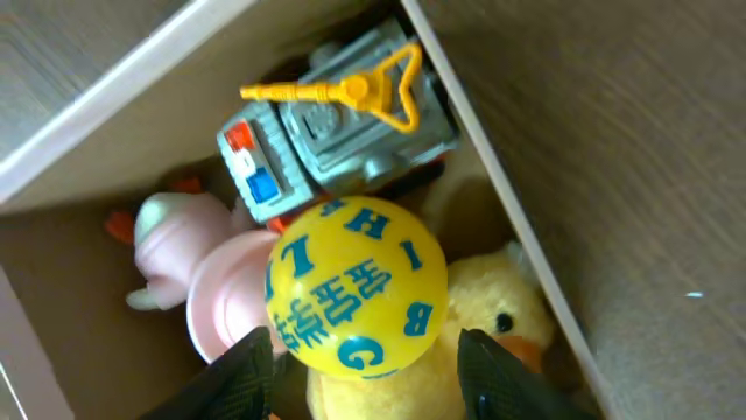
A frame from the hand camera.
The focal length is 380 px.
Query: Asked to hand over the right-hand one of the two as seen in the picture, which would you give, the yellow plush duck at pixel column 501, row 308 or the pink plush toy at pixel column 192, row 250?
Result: the yellow plush duck
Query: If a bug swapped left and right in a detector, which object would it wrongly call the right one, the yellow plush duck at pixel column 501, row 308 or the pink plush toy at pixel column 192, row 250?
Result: the pink plush toy
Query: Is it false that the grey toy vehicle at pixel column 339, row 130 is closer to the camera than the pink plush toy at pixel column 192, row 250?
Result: no
